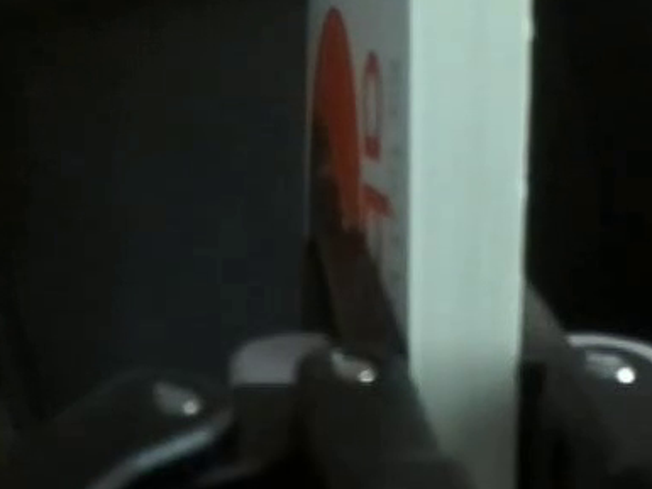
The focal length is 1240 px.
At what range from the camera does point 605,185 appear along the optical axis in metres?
0.314

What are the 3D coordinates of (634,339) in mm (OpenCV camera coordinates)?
(75, 23, 316)

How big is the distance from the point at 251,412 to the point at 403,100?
37 mm

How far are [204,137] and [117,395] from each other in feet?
0.548

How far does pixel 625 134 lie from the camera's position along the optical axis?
0.998 feet

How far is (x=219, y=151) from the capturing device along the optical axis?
0.937 ft

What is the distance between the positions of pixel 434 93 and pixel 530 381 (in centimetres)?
3.3

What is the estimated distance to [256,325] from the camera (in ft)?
0.963

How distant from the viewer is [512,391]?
0.464 feet

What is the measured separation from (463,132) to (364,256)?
0.029m

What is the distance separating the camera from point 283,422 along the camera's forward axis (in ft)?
0.422

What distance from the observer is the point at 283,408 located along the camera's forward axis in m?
0.131

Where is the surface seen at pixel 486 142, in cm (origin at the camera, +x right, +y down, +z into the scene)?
(1.7, -1.1, 13.5)

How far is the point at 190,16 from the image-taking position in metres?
0.280

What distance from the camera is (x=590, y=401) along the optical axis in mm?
127

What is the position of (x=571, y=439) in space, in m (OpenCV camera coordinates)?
(0.024, 0.019, 0.126)

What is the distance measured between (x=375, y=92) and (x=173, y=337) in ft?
0.471
